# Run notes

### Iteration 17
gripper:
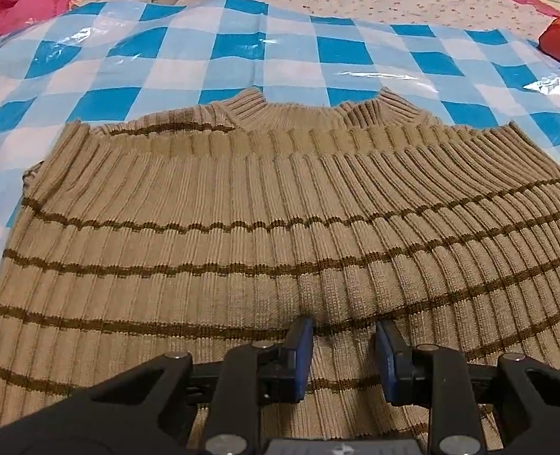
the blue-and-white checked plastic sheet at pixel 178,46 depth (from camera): 14.6 inches.

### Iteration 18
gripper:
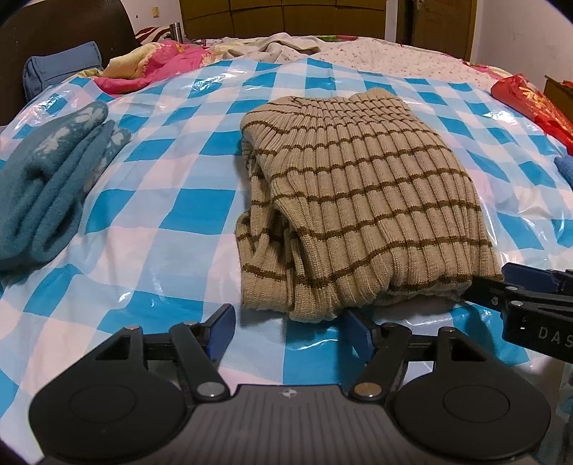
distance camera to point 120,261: 6.9 inches.
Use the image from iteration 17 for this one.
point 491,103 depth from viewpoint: 13.7 inches.
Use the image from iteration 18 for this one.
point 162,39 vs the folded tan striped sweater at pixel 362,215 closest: The folded tan striped sweater at pixel 362,215.
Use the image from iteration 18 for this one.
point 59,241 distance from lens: 7.8 inches.
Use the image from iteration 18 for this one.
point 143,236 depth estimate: 7.6 inches.
